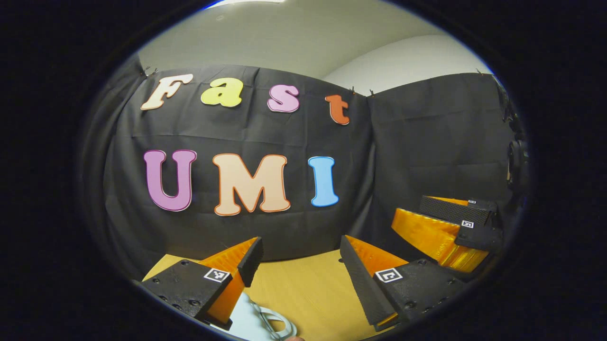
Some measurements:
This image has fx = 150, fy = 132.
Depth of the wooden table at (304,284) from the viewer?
0.451 meters
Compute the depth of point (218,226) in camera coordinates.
0.586 meters
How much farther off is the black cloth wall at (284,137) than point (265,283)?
0.329 meters
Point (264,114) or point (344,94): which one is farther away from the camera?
point (344,94)
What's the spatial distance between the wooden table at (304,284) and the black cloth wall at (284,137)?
0.795 meters
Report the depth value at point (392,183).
0.904 meters
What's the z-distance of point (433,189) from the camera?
0.680 meters
